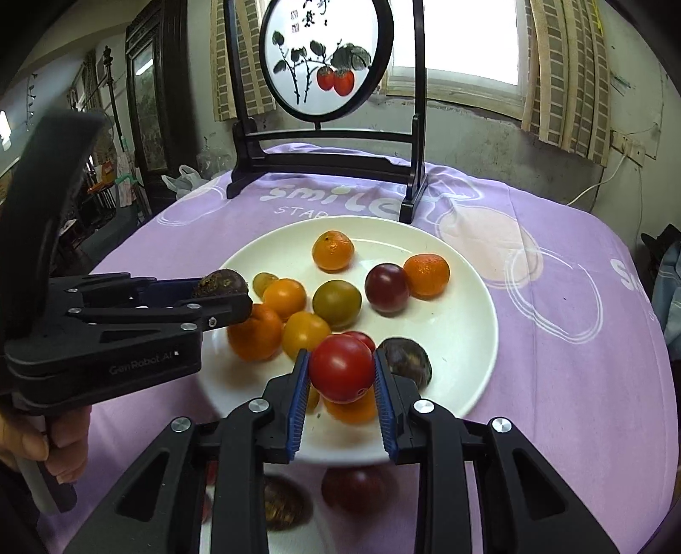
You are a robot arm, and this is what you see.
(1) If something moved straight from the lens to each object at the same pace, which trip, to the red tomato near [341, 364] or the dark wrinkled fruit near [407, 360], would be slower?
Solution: the dark wrinkled fruit
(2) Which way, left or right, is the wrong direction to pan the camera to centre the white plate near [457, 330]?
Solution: left
